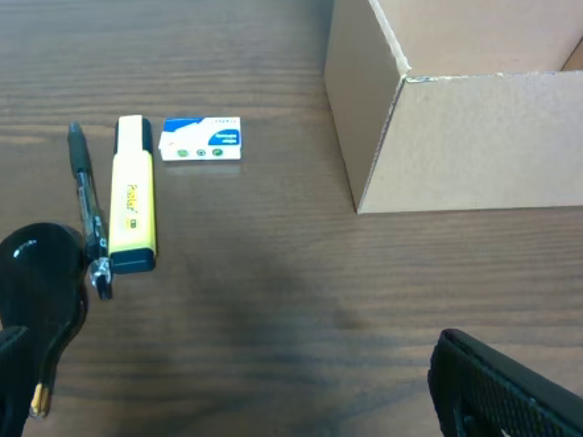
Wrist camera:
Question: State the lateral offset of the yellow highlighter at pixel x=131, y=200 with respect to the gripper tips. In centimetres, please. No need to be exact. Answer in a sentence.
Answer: Compared with the fingertips, the yellow highlighter at pixel x=131, y=200 sits off to the side by 6 cm left.

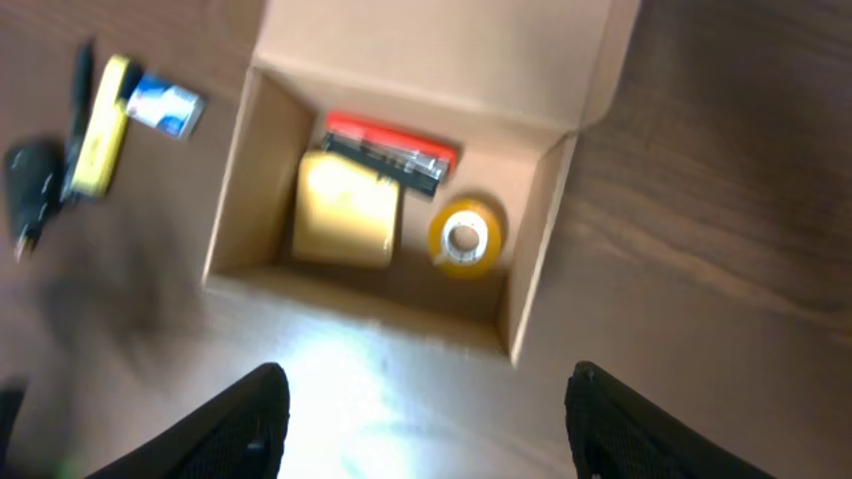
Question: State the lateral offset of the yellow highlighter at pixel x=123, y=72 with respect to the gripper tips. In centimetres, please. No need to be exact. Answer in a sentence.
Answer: Compared with the fingertips, the yellow highlighter at pixel x=123, y=72 sits off to the side by 24 cm left.

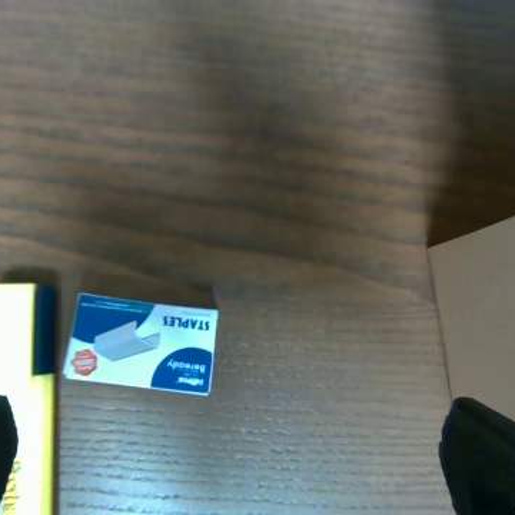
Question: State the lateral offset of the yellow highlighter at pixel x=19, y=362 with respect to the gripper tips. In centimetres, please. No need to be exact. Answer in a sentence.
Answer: Compared with the fingertips, the yellow highlighter at pixel x=19, y=362 sits off to the side by 7 cm left.

